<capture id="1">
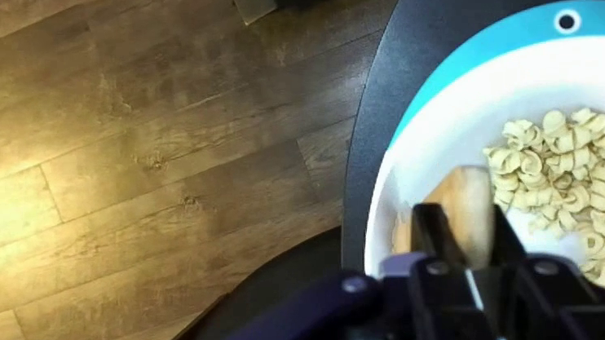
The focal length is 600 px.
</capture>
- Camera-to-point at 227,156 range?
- 1.4 metres
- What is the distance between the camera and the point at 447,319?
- 0.1 metres
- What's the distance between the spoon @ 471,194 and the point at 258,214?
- 1.2 metres
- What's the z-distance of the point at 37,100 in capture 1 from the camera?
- 1.4 metres
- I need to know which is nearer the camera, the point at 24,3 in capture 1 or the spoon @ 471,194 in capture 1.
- the spoon @ 471,194 in capture 1
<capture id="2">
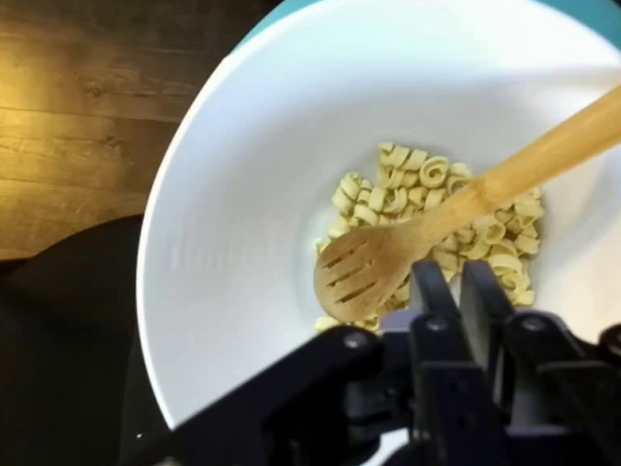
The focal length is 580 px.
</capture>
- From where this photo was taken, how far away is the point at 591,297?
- 0.3 metres
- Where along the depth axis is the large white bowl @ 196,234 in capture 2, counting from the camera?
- 0.3 metres
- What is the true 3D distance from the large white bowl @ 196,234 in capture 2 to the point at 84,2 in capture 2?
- 1.1 metres
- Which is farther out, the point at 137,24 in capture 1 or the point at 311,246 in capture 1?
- the point at 137,24 in capture 1
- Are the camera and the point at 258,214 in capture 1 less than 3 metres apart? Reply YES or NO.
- YES
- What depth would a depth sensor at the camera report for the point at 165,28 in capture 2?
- 1.2 metres
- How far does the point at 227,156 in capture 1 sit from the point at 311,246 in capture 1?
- 0.5 metres
